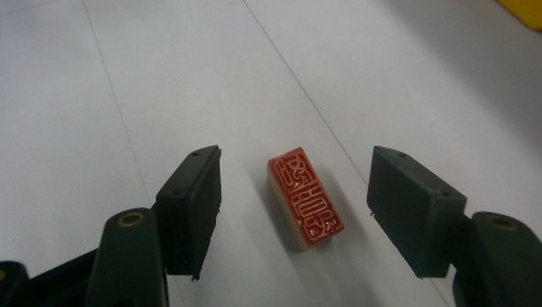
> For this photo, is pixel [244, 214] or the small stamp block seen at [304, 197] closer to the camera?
the small stamp block seen at [304, 197]
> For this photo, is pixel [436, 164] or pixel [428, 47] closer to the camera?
pixel [436, 164]
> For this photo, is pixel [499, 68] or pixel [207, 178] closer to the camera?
pixel [207, 178]
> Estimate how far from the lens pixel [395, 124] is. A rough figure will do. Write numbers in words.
fourteen centimetres
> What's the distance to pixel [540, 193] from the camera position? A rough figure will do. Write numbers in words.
thirteen centimetres
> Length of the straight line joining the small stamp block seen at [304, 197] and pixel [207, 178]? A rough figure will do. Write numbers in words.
four centimetres
